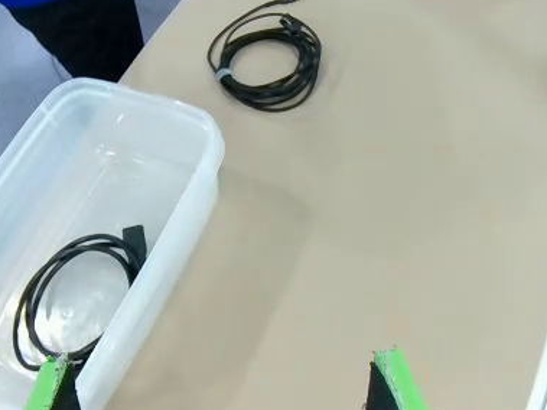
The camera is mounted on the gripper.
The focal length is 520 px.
Q1. is the spot at [342, 75] closer than 1 m to the camera
Return JSON.
A1. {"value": true}

Q2. Please estimate how far the spot at [94, 137] lies from the spot at [375, 64]. I need it in meters. Round it. Return JSON.
A2. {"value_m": 0.37}

Q3. Range to the spot at [261, 373] (meters)? Round it. Return JSON.
A3. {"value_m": 0.49}

Q4. depth of the spot at [94, 137]
I need it in meters. Round it. Return JSON.
A4. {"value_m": 0.59}

Q5. Which of the spot at [228, 394] and the spot at [349, 0] is the camera farther from? Return JSON.
A5. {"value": "spot at [349, 0]"}

Q6. What's the distance to the spot at [375, 64] from the camera position (meters)? Round it. Return JSON.
A6. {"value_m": 0.66}

Q7. Could you estimate how far the spot at [45, 54] is from the camera (meters)? Round it. Return JSON.
A7. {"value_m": 2.00}

Q8. Give the 3D distance separating the spot at [342, 75] and the spot at [261, 373]. I need it in meters. Round it. Return JSON.
A8. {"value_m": 0.38}

